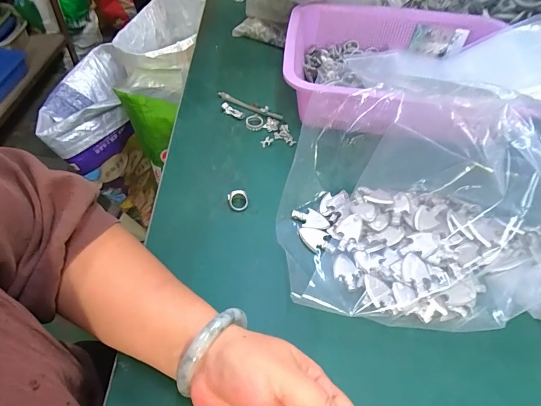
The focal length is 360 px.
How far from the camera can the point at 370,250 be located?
355 millimetres

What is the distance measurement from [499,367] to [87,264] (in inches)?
13.47

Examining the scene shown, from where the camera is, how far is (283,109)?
0.503 meters

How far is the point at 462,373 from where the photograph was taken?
307mm

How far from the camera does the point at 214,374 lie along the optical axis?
0.731ft

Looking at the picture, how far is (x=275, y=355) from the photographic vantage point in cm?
22.2

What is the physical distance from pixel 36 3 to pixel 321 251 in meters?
1.613

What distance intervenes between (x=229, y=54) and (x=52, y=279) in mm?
454

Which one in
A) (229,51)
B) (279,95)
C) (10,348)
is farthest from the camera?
(229,51)

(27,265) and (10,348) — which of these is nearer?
(10,348)

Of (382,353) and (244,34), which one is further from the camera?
(244,34)

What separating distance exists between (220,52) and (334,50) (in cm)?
18.4

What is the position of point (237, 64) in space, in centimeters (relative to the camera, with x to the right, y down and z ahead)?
(-5.3, -21.9, 55.8)

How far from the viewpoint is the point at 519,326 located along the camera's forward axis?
0.330 m

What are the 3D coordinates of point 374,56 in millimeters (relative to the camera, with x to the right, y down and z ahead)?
(146, -210, 526)

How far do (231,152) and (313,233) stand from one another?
15.0 centimetres

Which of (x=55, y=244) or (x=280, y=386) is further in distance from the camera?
(x=55, y=244)

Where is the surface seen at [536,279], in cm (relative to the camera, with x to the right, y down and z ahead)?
(23.2, 6.7, 33.7)

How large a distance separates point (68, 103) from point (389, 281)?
2.605ft

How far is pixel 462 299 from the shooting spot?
1.095ft

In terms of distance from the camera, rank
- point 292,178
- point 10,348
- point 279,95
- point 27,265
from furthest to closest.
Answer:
point 279,95
point 292,178
point 27,265
point 10,348

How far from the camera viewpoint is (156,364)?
0.833 ft

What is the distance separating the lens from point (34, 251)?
0.867 feet
